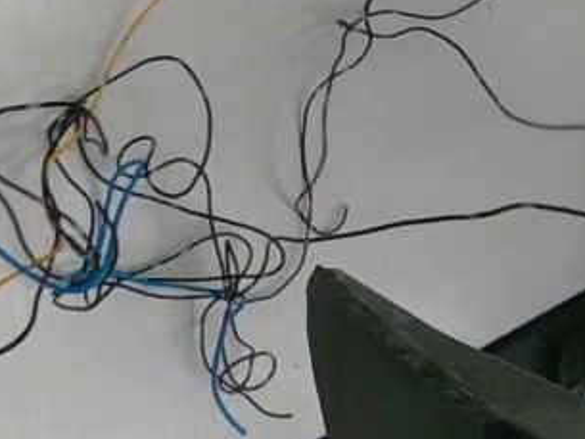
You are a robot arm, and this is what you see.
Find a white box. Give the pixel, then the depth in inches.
No white box in view
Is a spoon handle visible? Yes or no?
No
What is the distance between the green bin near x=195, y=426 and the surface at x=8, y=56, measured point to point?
Not in the image
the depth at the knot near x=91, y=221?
11.2 in
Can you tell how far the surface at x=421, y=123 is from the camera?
14.9 in
